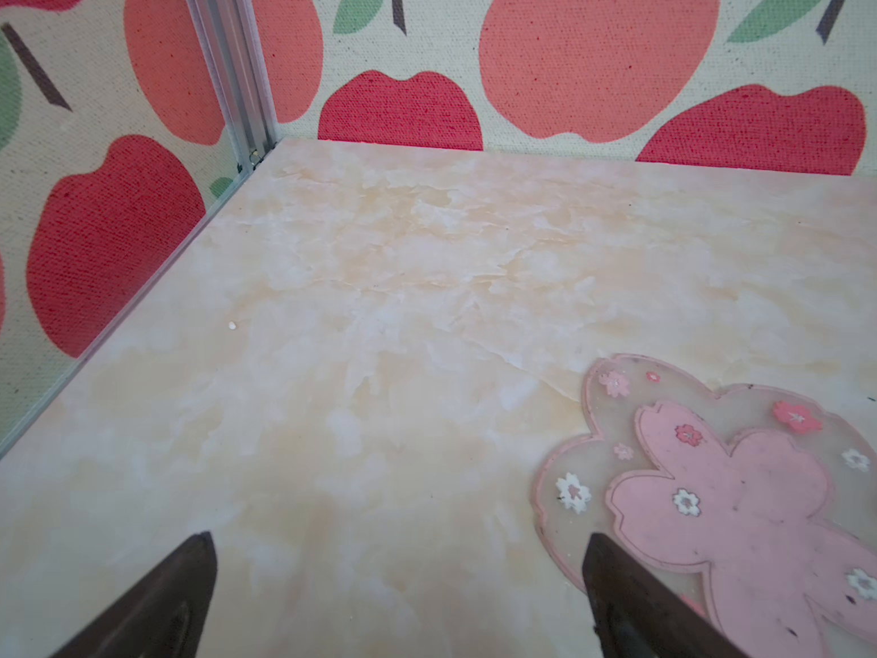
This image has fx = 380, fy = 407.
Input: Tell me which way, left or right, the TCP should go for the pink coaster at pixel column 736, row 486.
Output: right
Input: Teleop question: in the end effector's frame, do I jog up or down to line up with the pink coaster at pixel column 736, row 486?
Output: down
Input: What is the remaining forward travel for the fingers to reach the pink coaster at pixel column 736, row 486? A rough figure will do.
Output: 0.05 metres
